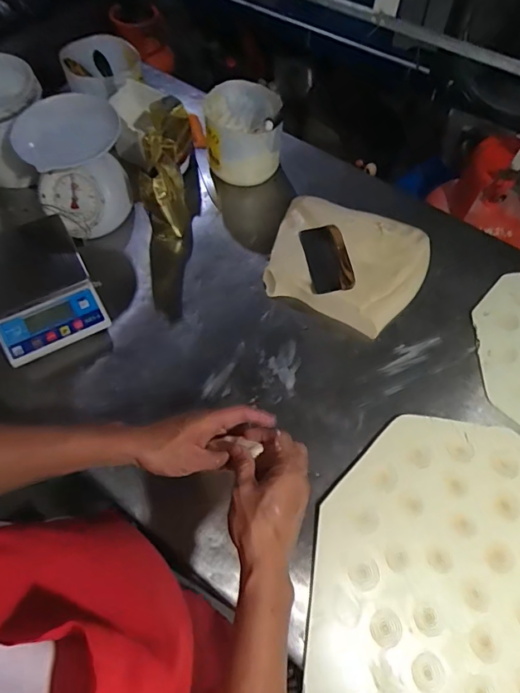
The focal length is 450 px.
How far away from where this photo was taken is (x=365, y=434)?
734 mm

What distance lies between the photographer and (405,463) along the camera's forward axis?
0.71 meters

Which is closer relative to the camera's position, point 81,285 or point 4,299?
point 81,285

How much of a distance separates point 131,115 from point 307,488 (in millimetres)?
945

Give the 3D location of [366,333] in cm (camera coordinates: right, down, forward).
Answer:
(19.6, -2.3, 81.7)

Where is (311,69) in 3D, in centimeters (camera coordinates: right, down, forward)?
(22.9, -122.2, 194.0)

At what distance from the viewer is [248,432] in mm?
522

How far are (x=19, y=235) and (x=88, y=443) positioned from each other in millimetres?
567

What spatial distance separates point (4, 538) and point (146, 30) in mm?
2351

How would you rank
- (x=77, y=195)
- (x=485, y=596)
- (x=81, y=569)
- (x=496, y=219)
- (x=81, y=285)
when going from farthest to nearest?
(x=496, y=219)
(x=77, y=195)
(x=81, y=285)
(x=485, y=596)
(x=81, y=569)

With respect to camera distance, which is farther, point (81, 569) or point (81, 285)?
point (81, 285)

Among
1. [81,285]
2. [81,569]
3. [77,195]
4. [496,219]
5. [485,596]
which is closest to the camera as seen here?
[81,569]

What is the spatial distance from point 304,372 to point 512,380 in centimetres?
36.2

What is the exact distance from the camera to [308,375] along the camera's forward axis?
0.79m

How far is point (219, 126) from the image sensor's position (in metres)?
1.03

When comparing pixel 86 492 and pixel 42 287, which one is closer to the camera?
pixel 86 492

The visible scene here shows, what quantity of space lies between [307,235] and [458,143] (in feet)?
2.49

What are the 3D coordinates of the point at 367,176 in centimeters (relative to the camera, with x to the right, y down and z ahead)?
(24.6, -38.9, 101.0)

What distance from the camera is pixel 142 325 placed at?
0.85 metres

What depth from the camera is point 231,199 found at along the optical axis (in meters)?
1.06

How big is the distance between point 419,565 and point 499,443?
9.25 inches

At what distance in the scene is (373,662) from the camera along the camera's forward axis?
59.5 cm

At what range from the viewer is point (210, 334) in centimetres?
84.2
